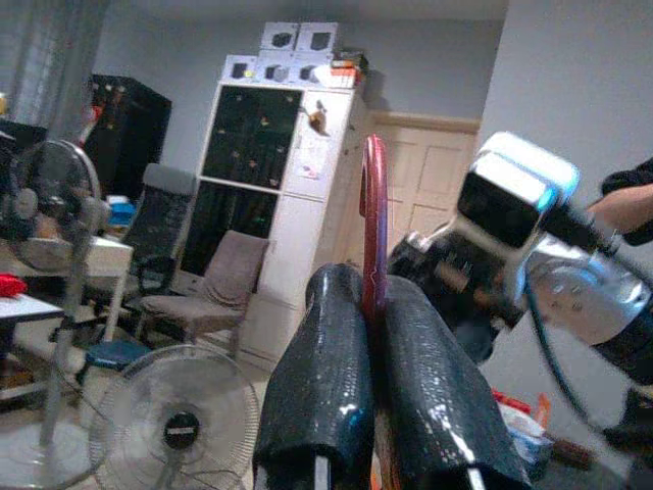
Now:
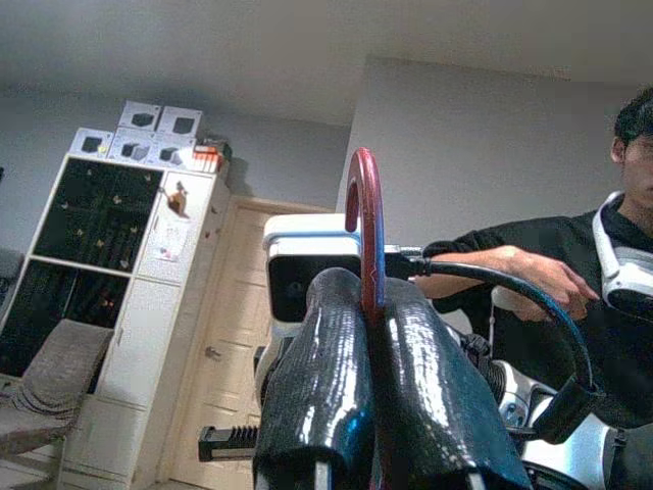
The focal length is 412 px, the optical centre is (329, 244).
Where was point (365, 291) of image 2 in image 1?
on the gripper
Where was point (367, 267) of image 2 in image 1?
on the gripper
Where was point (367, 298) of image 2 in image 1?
on the gripper
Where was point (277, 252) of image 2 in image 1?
moved
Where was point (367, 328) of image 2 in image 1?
on the gripper
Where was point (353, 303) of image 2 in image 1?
on the gripper
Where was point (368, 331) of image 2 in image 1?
on the gripper
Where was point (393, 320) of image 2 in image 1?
on the gripper
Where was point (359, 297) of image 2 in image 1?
on the gripper
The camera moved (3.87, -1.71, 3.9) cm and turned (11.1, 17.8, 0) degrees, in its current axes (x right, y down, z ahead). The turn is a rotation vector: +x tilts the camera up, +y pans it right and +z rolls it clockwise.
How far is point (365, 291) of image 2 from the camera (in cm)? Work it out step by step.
In image 1: it moves with the camera, so can't triangulate
Depth by eye ≈ 7.9 cm
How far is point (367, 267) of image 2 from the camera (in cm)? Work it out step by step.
In image 1: it moves with the camera, so can't triangulate
Depth by eye ≈ 8.1 cm
